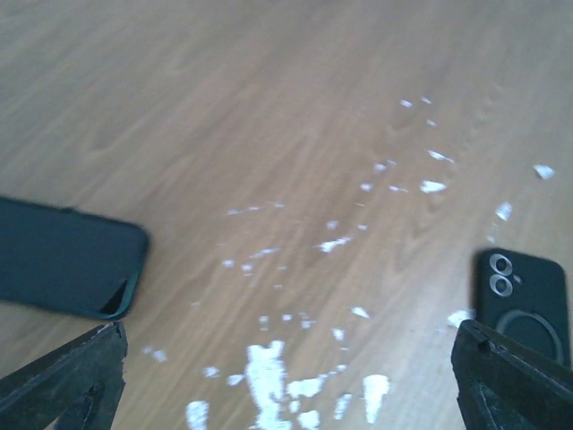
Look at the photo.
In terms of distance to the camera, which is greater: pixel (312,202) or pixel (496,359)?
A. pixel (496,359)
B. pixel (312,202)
B.
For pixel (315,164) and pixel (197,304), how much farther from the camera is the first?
2 in
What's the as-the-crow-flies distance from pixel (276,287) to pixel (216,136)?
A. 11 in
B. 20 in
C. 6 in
C.
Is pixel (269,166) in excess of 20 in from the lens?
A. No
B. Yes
A.
